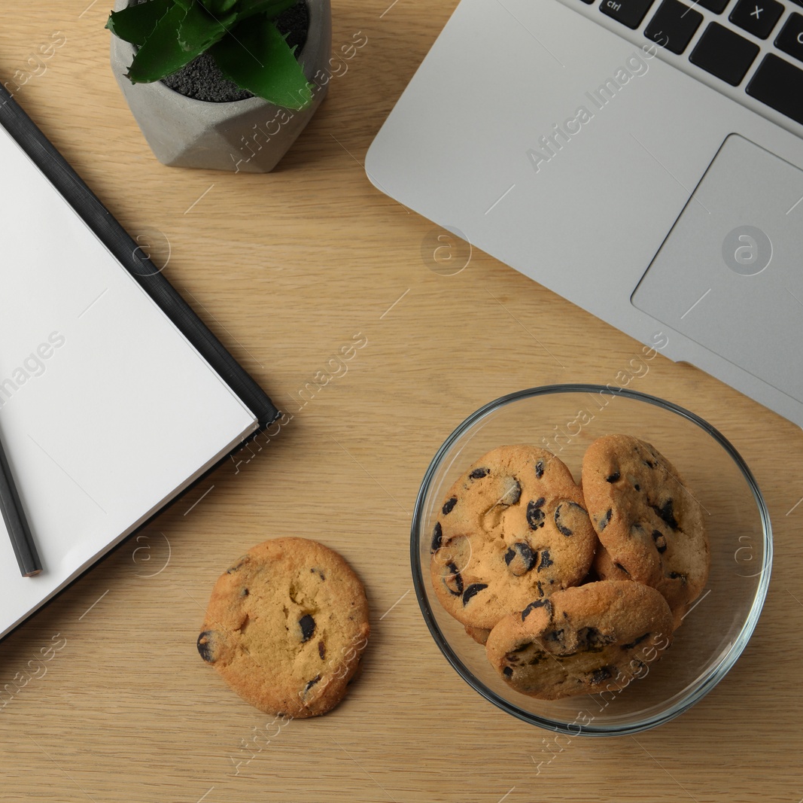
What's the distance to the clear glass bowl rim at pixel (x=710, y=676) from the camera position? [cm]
It's 36.6 cm away.
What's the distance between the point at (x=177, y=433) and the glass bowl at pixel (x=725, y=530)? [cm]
20.6 cm
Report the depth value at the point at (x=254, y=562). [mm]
395 mm, roughly.
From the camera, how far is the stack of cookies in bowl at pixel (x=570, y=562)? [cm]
The depth is 34.4 cm.
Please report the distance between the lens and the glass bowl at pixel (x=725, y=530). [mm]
About 379 mm.
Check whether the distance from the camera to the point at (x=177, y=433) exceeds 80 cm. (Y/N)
N
